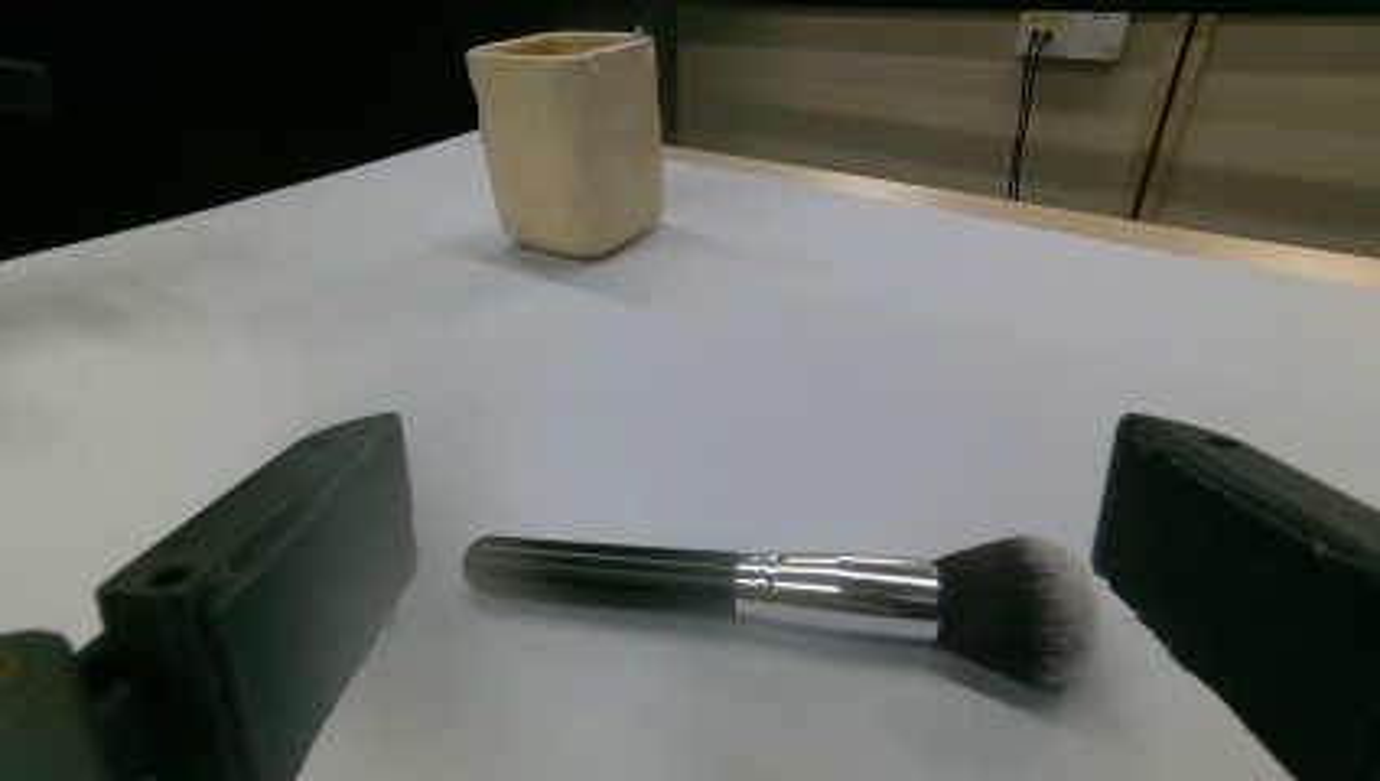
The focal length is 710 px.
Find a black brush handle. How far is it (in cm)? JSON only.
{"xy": [620, 577], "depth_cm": 19.0}
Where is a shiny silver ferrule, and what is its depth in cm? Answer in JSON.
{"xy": [844, 584], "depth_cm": 18.0}
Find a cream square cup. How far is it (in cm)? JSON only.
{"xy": [561, 82], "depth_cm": 34.4}
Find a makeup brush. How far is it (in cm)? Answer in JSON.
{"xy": [1004, 593], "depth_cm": 16.6}
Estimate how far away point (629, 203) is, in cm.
40.0
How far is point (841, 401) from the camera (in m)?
0.274
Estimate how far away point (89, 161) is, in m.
0.655
